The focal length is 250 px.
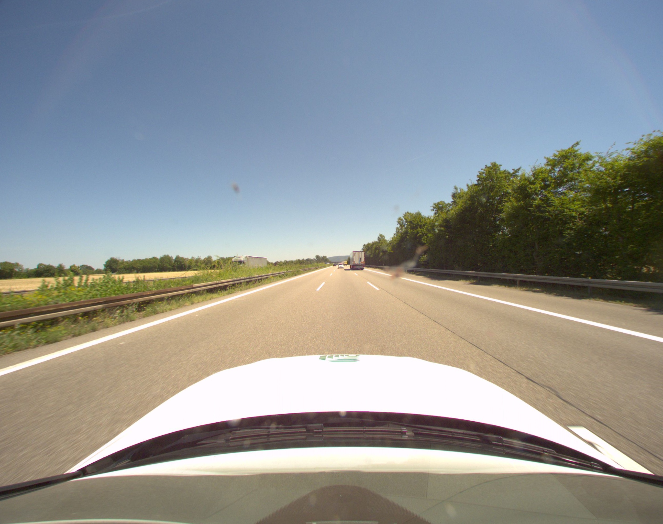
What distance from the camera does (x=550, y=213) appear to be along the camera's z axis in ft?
46.6

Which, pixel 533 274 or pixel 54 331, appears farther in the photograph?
pixel 533 274

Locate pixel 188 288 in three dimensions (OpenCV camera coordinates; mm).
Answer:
(-6294, 1176, 10557)

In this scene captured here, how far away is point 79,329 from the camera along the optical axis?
563cm

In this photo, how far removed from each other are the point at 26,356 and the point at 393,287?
45.6 feet

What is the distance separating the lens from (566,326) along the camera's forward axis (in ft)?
18.2

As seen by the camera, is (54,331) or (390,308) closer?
(54,331)

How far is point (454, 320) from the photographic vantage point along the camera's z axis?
641cm

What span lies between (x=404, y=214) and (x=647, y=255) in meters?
36.9

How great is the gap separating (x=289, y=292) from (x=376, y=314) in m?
6.91

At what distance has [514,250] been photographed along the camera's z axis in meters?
17.7

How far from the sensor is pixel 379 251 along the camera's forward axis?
78.3 meters

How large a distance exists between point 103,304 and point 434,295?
11.5 m

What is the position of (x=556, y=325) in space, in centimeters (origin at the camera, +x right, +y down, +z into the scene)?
(504, 148, 567)

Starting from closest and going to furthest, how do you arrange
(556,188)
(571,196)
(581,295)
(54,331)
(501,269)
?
(54,331), (581,295), (571,196), (556,188), (501,269)

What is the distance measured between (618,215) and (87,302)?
64.2ft

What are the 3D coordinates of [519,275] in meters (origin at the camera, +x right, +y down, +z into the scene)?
(10.27, 0.82, 13.87)

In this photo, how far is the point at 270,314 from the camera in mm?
7491

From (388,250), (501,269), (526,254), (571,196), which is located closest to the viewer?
(571,196)

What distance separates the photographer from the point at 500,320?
6.27 m

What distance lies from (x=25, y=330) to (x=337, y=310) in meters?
6.87

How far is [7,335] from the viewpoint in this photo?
186 inches

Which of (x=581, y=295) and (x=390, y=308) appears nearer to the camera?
(x=390, y=308)
